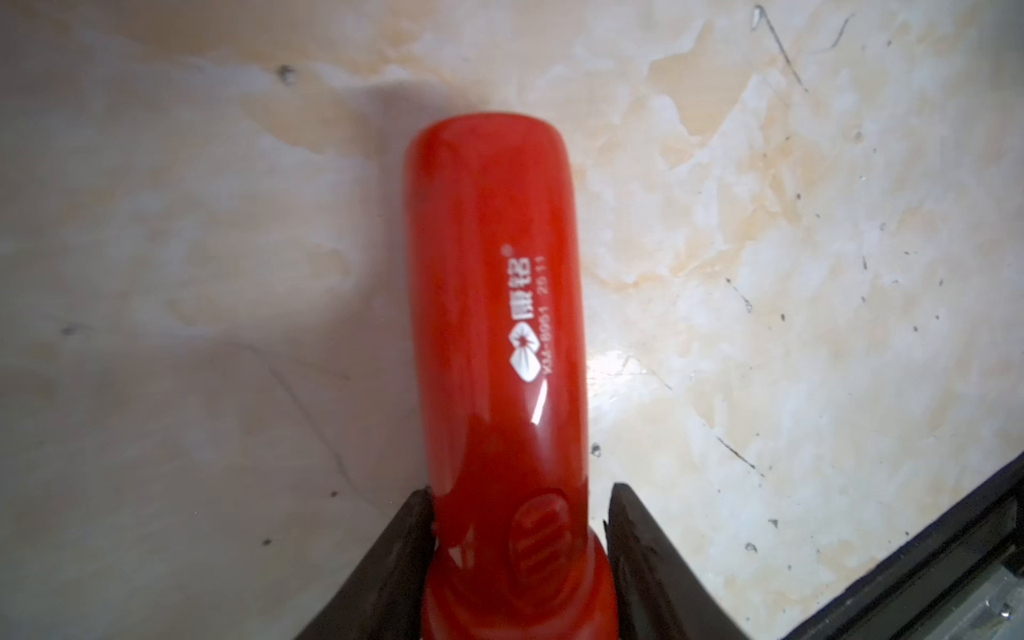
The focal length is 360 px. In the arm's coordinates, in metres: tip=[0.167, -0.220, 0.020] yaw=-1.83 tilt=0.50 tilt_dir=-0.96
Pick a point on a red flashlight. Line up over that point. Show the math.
Red flashlight: pixel (494, 332)
Where the gripper would land: (515, 511)
Offset right in the picture ≈ -0.012 m
Offset up in the picture ≈ 0.049 m
Picture right, in the arm's axes = (cos(yaw), sin(yaw)) = (cos(-1.83), sin(-1.83)) = (-0.256, -0.967)
Picture up, in the arm's axes = (-sin(yaw), cos(yaw)) = (0.967, -0.256)
Move = offset right × picture right + offset up × picture up = -0.012 × (-0.256, -0.967) + 0.049 × (0.967, -0.256) = (0.050, -0.001) m
Target = tip + move = (0.167, -0.220) + (0.050, -0.001) = (0.217, -0.221) m
Distance to move = √(0.050² + (-0.001)²) = 0.050 m
Lined up before the move (within 0.02 m)? 0.050 ≥ 0.02, so no
